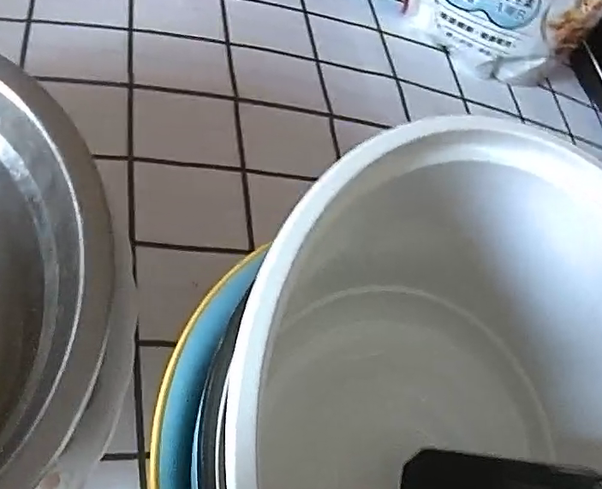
From where the picture was taken, the surface at [515, 255] is about 16 cm away.
From where the picture was taken, the surface at [586, 17] is about 35 cm away.
From where the picture was taken, the surface at [121, 44] is about 27 cm away.
From where the picture was taken, the surface at [13, 216] is about 18 cm away.
From where the picture was taken, the surface at [384, 437] is about 16 cm away.
From where the picture was taken, the surface at [107, 308] is about 15 cm away.
The surface at [284, 197] appears at a camera distance of 27 cm.
